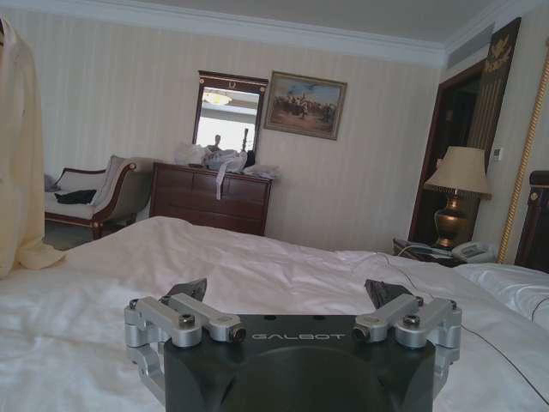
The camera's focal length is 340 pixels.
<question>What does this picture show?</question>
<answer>A robot gripper is held over a bed with white covers in a bedroom with a wooden dresser, a mirror, a framed painting, a lamp and an upholstered seat.</answer>
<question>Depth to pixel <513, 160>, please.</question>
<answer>2.18 m.</answer>
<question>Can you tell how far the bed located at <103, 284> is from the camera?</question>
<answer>0.88 m.</answer>
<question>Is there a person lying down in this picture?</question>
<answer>No, nobody is lying down in the picture.</answer>
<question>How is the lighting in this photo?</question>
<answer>Rather dim and muted</answer>
